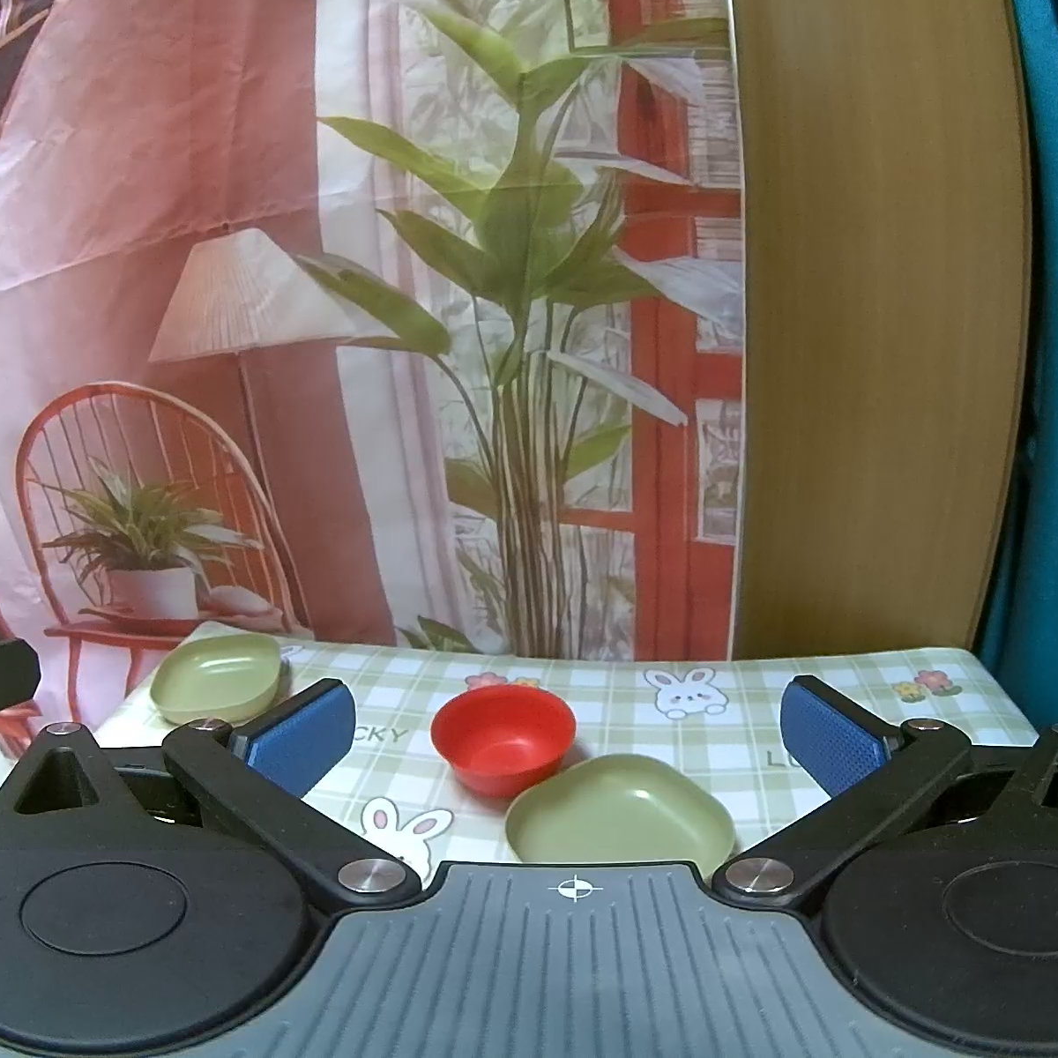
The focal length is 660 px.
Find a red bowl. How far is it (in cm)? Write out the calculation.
Position in the image: (502, 737)
Opposite edges: (451, 767), (561, 700)
Size in pixels = √((561 − 451)² + (767 − 700)²) = 129 px
Real size ≈ 10.8 cm
Distance = focal length × real size ÷ size in pixels = 660 × 10.8 ÷ 129 = 55.3 cm
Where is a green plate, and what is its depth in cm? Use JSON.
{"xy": [614, 808], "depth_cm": 47.3}
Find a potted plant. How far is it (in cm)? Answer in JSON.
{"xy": [149, 538], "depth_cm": 69.6}
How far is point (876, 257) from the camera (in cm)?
53.8
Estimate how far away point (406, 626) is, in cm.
75.1
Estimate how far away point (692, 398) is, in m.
0.60
